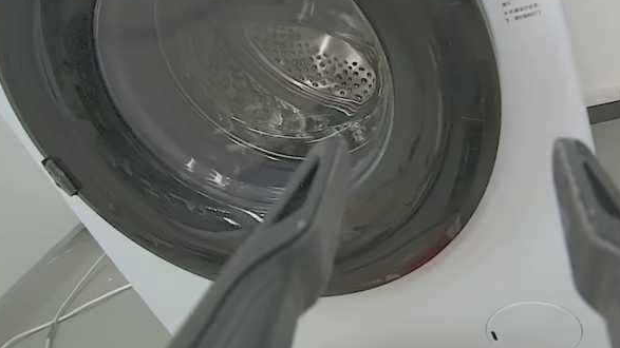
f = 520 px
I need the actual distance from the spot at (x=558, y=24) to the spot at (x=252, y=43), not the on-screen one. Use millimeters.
~315 millimeters
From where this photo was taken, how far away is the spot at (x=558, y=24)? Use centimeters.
~38.4 centimeters
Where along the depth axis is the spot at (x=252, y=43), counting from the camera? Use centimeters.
~56.7 centimeters
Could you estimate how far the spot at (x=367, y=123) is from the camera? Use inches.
~22.5 inches
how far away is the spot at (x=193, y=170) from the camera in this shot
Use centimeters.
~64.6 centimeters
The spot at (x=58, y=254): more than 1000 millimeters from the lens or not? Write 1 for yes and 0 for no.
1
